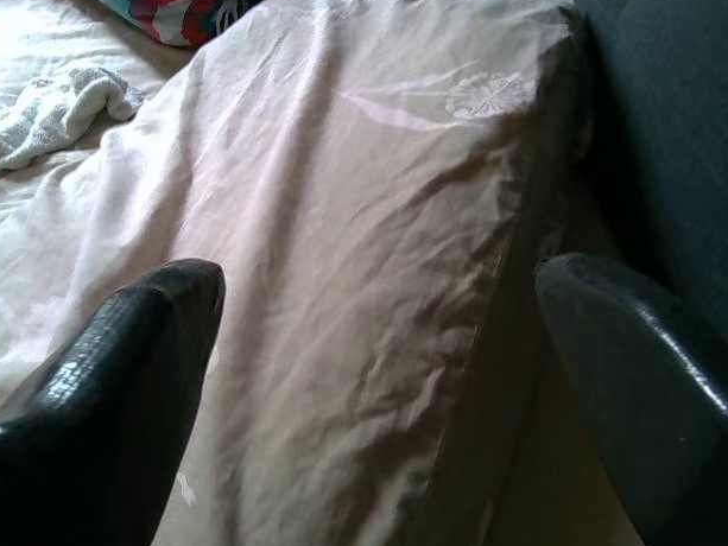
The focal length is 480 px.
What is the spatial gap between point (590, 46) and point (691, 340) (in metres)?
0.405

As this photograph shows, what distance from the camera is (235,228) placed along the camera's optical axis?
0.897 ft

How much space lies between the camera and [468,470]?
220 mm

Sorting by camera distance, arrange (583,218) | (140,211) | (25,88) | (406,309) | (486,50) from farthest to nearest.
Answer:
1. (25,88)
2. (583,218)
3. (486,50)
4. (140,211)
5. (406,309)

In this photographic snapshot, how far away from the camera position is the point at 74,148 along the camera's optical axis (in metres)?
0.526

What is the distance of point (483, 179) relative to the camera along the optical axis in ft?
0.896

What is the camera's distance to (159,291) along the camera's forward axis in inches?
2.97

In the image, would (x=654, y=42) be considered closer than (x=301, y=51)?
Yes

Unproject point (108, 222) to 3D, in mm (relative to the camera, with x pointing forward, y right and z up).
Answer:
(292, -155, 31)

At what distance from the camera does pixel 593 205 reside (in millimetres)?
407

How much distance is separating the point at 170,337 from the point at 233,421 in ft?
0.434

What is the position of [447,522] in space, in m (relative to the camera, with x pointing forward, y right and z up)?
(0.206, 0.036, -0.108)

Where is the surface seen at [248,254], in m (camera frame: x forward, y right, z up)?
(0.252, -0.060, 0.010)

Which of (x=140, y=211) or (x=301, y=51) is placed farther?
(x=301, y=51)

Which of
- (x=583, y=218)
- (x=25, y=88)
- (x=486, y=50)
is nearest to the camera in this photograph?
(x=486, y=50)

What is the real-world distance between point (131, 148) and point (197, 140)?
2.02 inches

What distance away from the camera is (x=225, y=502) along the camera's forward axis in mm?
174

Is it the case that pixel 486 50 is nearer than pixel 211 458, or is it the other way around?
pixel 211 458

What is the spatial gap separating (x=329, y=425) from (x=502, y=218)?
14.7 cm

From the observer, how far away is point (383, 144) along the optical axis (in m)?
0.298

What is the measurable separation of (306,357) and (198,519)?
2.85 inches

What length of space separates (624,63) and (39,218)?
0.418 m

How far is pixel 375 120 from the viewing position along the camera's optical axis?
0.316m
